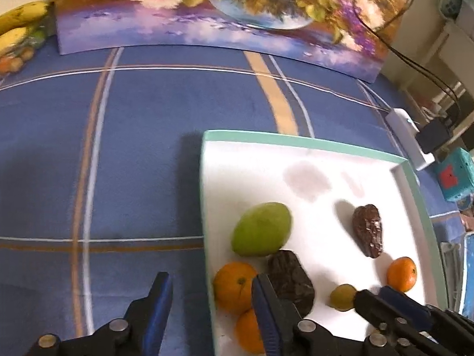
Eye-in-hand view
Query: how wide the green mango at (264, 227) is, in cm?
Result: The green mango at (264, 227): about 4.3 cm.
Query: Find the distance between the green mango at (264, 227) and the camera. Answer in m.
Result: Estimated at 0.172 m.
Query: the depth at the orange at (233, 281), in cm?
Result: Roughly 16.0 cm.
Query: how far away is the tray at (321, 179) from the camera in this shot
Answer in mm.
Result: Roughly 243 mm.
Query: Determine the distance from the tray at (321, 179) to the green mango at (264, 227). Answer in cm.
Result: My estimate is 11.8 cm.
